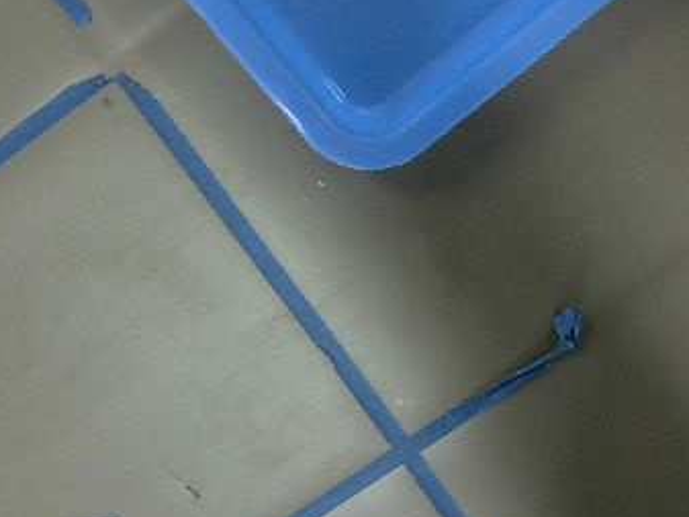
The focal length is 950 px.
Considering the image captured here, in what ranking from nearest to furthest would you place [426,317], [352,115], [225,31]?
[225,31] < [352,115] < [426,317]

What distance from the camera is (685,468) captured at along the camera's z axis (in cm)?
49.3

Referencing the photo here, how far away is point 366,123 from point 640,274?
15.5cm

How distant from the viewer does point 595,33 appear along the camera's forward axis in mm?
436

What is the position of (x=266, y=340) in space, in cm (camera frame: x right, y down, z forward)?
(-3.8, 4.0, 47.4)

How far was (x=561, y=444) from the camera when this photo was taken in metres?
0.49

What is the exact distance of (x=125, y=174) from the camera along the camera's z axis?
45.2 centimetres

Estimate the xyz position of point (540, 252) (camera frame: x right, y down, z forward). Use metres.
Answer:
(0.095, -0.003, 0.463)

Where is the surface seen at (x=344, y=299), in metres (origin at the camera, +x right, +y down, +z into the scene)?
(0.000, 0.020, 0.469)

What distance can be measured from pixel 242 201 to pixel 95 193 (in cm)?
7.1

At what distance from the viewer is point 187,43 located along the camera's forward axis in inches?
17.15

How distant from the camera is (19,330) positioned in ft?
1.55

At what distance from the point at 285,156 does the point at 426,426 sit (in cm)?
15.4

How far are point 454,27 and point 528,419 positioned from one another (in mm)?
199

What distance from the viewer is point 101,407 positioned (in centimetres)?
48.2

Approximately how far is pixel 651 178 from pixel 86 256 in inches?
10.82

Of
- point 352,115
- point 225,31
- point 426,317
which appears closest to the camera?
point 225,31

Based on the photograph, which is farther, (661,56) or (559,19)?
(661,56)

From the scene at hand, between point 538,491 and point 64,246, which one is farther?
point 538,491

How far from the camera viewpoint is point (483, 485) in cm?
49.4

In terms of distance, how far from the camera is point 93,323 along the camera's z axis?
471mm
